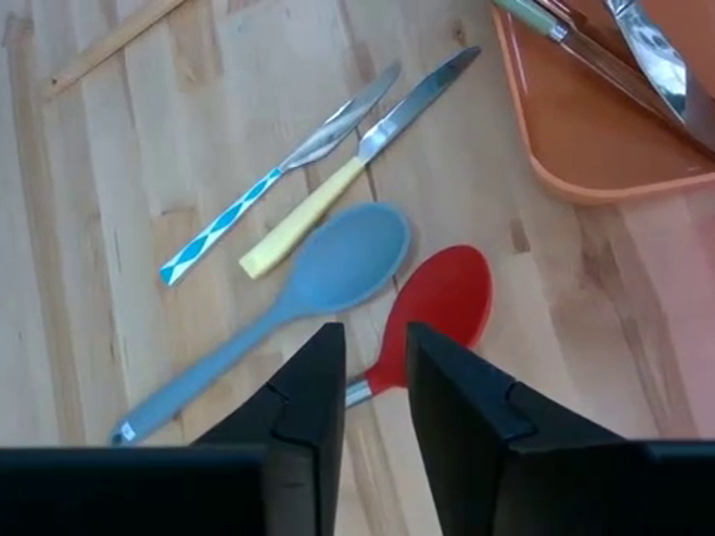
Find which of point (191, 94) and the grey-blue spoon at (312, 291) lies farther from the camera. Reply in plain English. Point (191, 94) is more distant.
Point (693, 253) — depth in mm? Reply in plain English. Estimated at 281 mm.
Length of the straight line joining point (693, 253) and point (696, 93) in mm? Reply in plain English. Just about 88 mm.
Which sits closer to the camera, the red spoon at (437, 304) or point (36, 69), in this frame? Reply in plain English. Should be the red spoon at (437, 304).
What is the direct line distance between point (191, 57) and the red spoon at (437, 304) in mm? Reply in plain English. They're about 277 mm apart.
